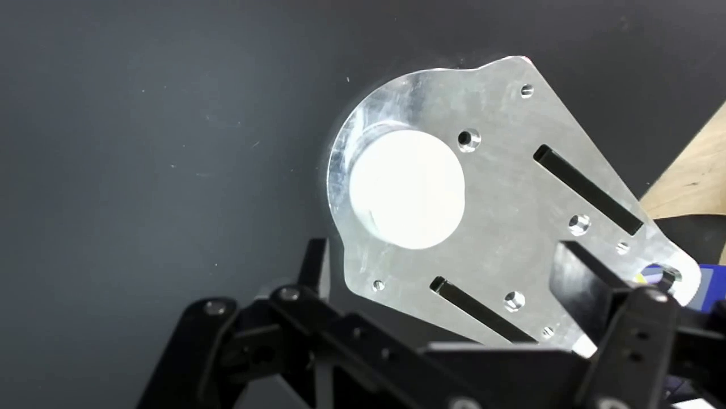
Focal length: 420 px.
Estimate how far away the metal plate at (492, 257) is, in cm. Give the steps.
Real span ≈ 17.4 cm
Edges: (393, 308), (593, 144)
Apparent span = √((593 - 393)² + (308 - 144)²) = 259 px
Depth = focal length · real span / apparent span = 420 · 17.4 / 259 = 28.2 cm
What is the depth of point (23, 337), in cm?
30.7
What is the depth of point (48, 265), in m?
0.293
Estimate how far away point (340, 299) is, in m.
0.314
